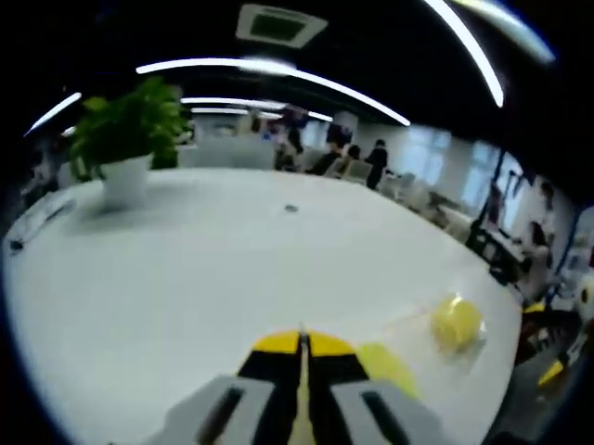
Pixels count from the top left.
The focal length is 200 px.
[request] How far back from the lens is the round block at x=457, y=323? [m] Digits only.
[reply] 0.173
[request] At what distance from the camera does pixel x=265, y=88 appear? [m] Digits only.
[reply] 3.991
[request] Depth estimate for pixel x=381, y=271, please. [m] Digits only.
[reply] 0.323
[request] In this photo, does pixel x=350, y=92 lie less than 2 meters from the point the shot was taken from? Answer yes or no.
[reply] No
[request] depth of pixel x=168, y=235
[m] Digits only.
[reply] 0.279
